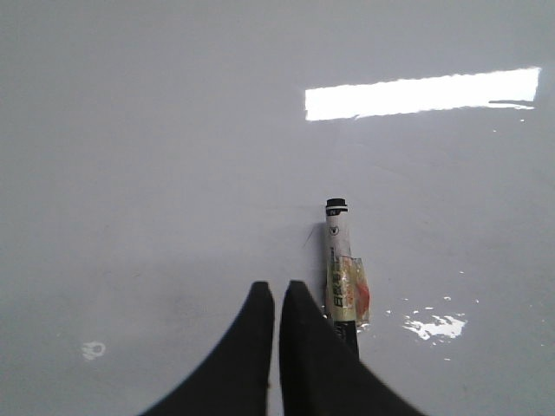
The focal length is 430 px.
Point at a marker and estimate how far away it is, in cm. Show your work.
Location: (340, 286)
Edges: (327, 278), (350, 277)
Size in the image = √((350 − 327)² + (278 − 277)²) = 23 px
Real size ≈ 1.6 cm
Distance from the camera = focal length × real size ÷ size in the image = 430 × 1.6 ÷ 23 = 29.9 cm
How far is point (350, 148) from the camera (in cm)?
33.2
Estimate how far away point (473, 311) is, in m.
0.300
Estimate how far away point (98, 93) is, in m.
0.346
